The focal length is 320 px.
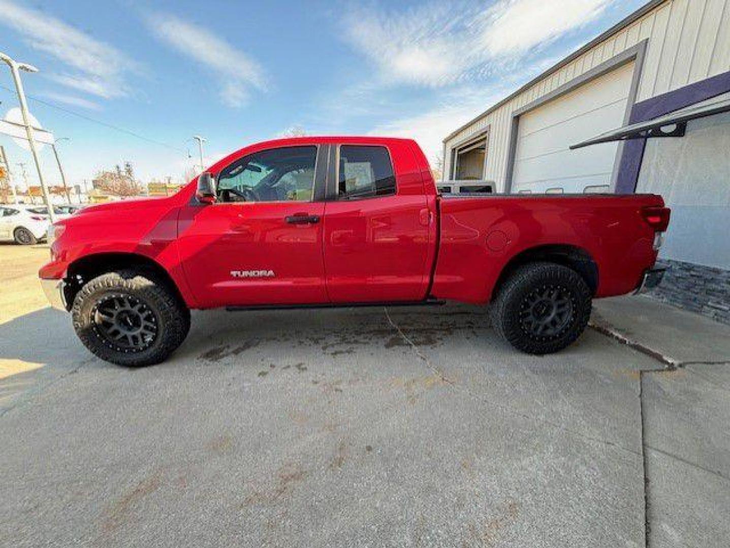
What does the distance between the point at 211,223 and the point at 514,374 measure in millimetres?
2874

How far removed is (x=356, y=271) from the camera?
2.85m

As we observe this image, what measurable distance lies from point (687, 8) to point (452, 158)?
9.61m

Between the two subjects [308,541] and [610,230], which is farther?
[610,230]

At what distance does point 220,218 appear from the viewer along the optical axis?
2.68 meters

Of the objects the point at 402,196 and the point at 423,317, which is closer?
the point at 402,196

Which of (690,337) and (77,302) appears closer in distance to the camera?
(77,302)

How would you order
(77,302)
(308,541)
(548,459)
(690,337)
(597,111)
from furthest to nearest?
(597,111) → (690,337) → (77,302) → (548,459) → (308,541)

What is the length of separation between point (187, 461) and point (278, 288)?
141cm

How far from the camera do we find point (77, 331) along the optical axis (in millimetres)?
2777

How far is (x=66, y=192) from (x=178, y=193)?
37187 mm

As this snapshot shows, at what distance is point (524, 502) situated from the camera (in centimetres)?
159

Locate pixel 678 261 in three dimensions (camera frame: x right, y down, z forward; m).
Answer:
(4.38, -0.18, 4.46)

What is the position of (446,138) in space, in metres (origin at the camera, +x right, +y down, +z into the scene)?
(3.49, -5.81, 13.69)

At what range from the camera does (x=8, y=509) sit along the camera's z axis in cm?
159

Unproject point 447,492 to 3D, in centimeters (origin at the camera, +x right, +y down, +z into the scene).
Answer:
(42, 113, 165)

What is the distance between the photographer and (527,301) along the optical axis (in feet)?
9.68

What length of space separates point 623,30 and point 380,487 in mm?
7262

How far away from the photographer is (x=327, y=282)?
2.86 meters

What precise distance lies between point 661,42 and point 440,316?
499 centimetres

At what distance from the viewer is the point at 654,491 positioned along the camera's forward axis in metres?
1.64

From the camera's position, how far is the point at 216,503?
1.61 metres

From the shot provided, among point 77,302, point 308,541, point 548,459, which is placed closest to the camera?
point 308,541
